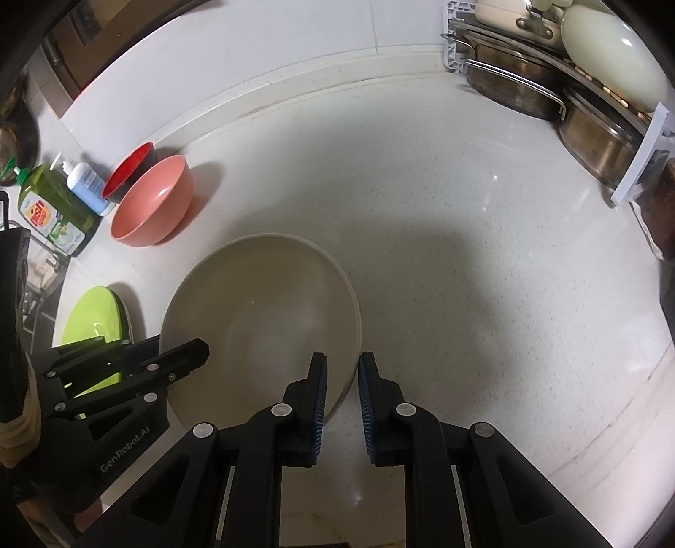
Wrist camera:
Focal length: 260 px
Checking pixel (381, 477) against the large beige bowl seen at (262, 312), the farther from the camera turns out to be the large beige bowl seen at (262, 312).
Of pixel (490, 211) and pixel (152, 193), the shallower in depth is pixel (490, 211).
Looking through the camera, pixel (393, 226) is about eighteen centimetres away.
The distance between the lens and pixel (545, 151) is twenty centimetres.
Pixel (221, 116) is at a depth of thirty-one centimetres.
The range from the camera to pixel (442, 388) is thirteen centimetres.
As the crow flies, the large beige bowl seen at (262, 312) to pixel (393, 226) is eleven centimetres.
